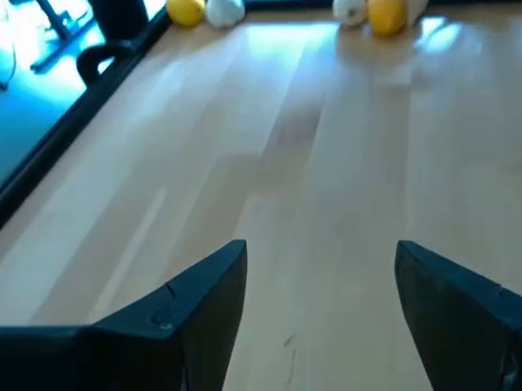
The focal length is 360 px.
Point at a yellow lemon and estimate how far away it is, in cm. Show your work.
Pixel: (180, 11)
Endpoints: (165, 8), (203, 8)
Span in the image = 203 − 165 = 38 px
True span ≈ 6.1 cm
Depth = focal length × true span ÷ span in the image = 360 × 6.1 ÷ 38 = 57.8 cm
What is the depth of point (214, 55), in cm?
50.7
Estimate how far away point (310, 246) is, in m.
0.29
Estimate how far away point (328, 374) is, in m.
0.23
